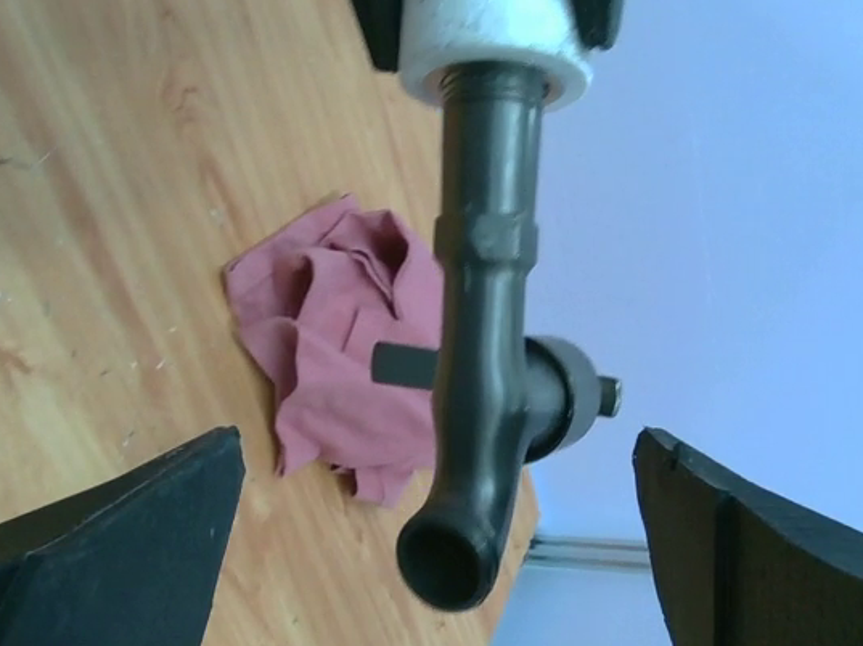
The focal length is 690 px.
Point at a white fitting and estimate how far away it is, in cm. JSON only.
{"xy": [482, 15], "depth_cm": 11.9}
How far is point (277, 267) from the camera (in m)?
0.43
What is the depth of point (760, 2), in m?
0.57
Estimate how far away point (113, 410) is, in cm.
33.4
